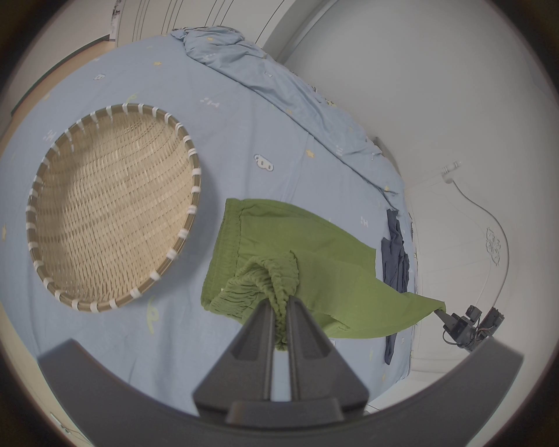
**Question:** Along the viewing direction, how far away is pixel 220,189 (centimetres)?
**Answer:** roughly 25.5 centimetres

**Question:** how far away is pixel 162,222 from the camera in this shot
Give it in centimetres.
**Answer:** roughly 17.9 centimetres

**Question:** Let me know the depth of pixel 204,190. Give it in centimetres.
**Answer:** roughly 23.9 centimetres

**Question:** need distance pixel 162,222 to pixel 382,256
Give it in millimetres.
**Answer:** roughly 672 millimetres

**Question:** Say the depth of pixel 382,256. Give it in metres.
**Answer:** roughly 0.513 metres

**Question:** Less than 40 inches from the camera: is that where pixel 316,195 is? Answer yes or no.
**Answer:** yes

